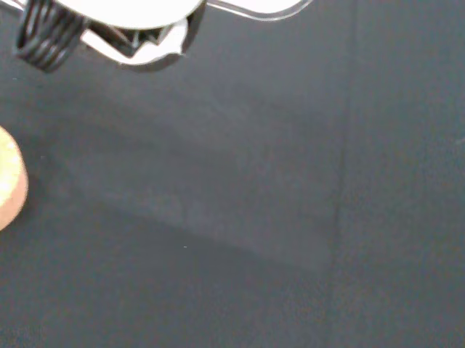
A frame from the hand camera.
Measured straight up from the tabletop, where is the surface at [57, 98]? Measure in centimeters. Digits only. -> 0.0
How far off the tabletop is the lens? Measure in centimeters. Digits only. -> 30.1
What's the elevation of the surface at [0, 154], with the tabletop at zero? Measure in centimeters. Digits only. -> 2.9
